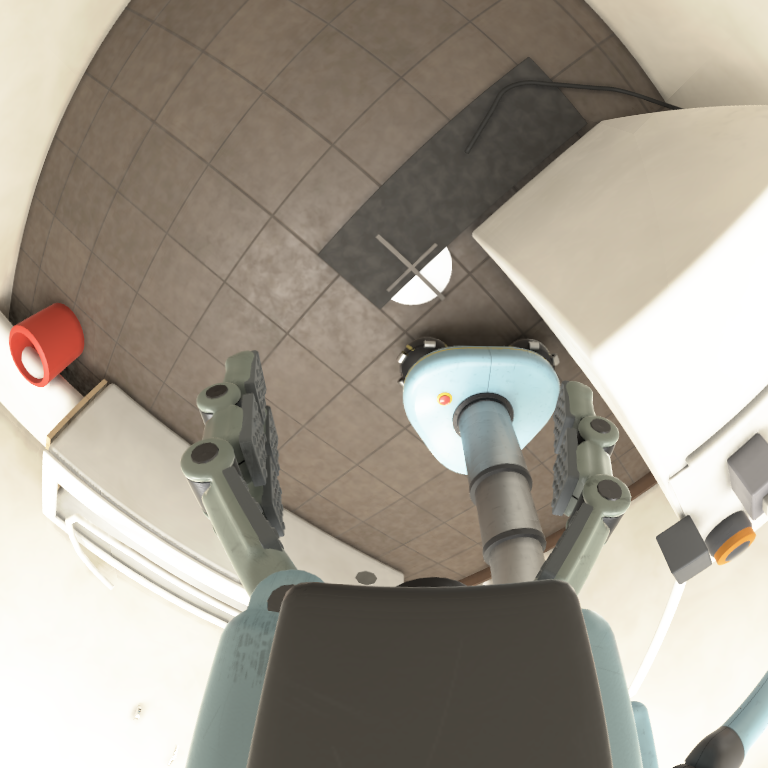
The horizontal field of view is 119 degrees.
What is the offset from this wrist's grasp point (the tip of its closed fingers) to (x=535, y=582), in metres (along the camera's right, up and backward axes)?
(0.004, -0.015, 0.112)

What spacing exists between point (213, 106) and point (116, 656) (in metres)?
2.461

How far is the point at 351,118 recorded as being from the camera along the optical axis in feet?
2.966

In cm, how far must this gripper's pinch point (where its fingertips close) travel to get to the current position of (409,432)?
137.8

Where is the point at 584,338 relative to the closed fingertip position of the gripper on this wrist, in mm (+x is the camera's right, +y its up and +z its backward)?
(223, 59, -242)

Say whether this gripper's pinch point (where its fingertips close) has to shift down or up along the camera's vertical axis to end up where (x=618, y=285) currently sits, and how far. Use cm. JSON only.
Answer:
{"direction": "up", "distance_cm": 12.8}

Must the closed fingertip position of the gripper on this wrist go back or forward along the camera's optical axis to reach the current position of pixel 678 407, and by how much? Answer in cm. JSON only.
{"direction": "forward", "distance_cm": 23.7}

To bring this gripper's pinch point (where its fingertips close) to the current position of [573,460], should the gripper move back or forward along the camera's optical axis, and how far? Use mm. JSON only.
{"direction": "back", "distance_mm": 47}

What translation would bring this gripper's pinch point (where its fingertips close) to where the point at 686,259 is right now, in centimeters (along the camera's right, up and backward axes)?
(33.2, 14.7, -16.0)

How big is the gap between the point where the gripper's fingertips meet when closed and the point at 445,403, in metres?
0.968

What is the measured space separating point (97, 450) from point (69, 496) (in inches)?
26.27

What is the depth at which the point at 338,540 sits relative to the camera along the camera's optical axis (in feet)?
6.315

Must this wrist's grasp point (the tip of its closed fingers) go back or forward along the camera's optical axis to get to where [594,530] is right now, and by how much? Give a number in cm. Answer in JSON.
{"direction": "back", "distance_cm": 6.7}

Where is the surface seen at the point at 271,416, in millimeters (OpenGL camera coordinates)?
(-46, -13, -147)

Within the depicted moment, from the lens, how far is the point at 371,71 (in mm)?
819

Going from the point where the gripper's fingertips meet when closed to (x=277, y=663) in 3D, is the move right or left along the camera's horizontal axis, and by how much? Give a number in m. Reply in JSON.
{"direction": "left", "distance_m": 0.022}

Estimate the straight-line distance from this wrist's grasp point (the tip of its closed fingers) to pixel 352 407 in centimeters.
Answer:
132.0

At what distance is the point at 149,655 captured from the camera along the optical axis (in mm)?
1313

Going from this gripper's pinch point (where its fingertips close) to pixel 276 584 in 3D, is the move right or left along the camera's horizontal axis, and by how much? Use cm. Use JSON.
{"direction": "left", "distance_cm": 3.1}

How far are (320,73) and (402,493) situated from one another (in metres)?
1.723
